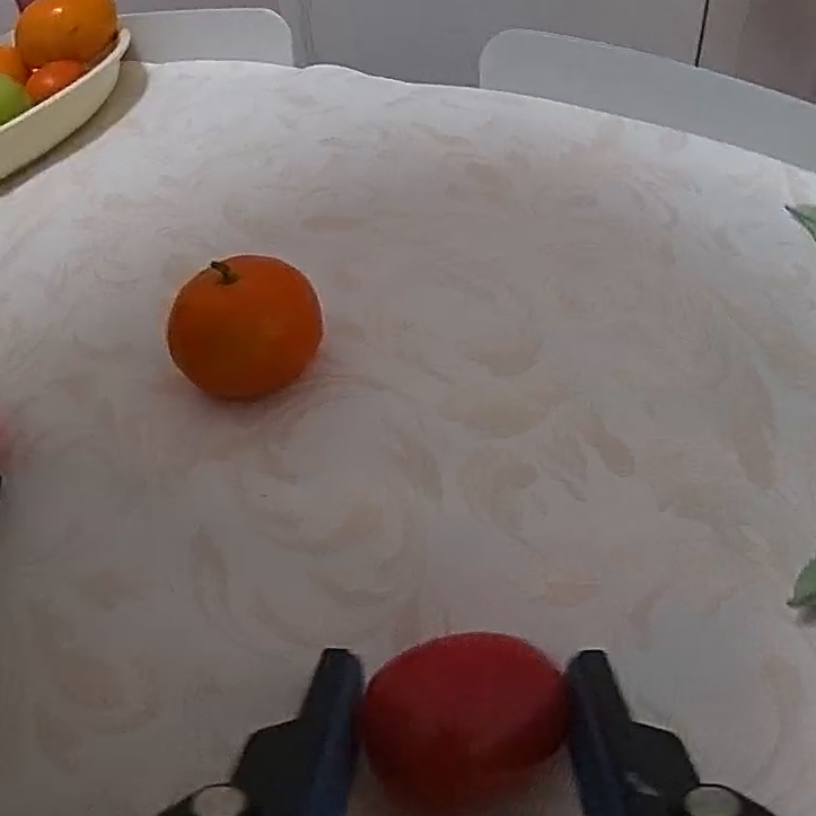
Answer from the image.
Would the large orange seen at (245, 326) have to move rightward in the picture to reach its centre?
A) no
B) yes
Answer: B
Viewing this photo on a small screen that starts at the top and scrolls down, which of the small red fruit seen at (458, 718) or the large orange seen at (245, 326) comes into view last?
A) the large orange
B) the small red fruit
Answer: B
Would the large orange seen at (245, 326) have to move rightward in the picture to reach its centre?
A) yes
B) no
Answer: A
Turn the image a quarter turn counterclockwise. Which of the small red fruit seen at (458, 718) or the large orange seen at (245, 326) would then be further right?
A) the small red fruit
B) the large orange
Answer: A
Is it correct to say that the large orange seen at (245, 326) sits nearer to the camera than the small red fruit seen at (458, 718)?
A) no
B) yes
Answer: A
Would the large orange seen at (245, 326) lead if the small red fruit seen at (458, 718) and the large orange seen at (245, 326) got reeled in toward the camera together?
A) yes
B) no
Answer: B
